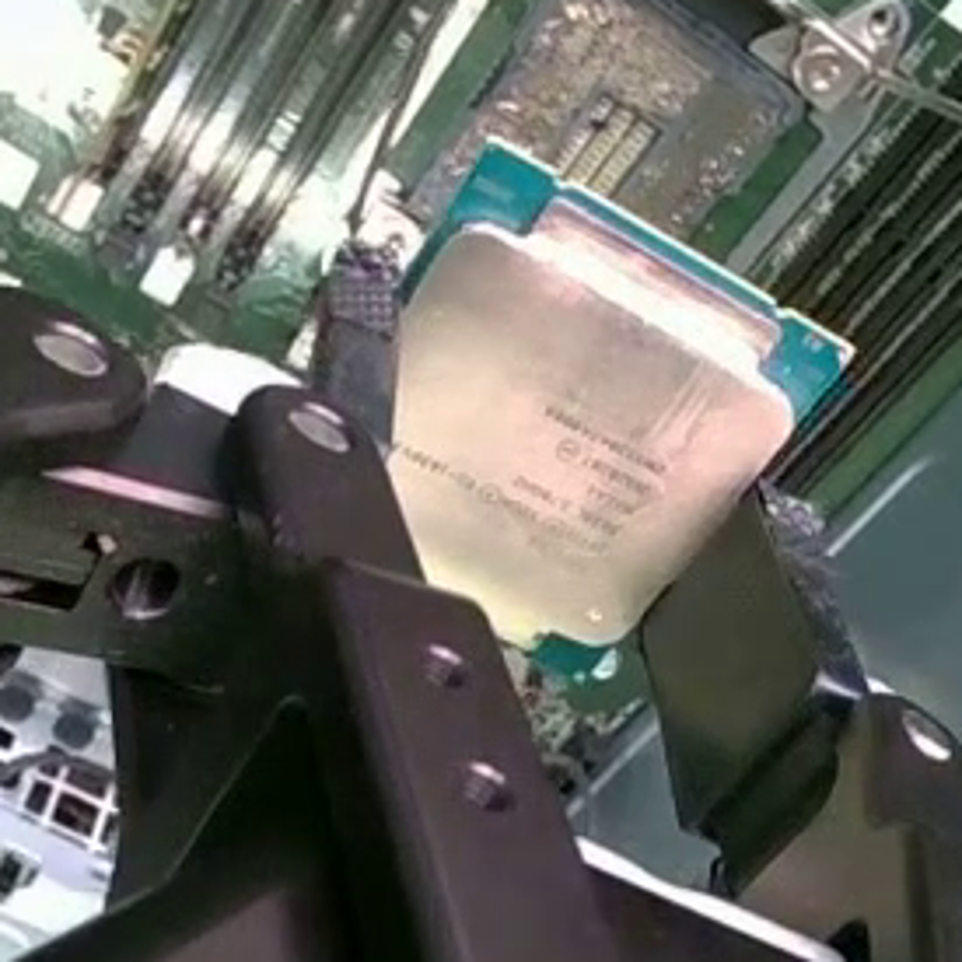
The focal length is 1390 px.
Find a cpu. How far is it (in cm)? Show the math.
Pixel: (585, 407)
Edges: (403, 326), (721, 517)
Apparent size = √((721 − 403)² + (517 − 326)²) = 371 px
Actual size ≈ 4.0 cm
Distance from the camera = focal length × actual size ÷ apparent size = 1390 × 4.0 ÷ 371 = 15.0 cm
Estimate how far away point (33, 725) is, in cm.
35.7
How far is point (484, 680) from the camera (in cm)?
8.6
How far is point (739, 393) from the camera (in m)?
0.14
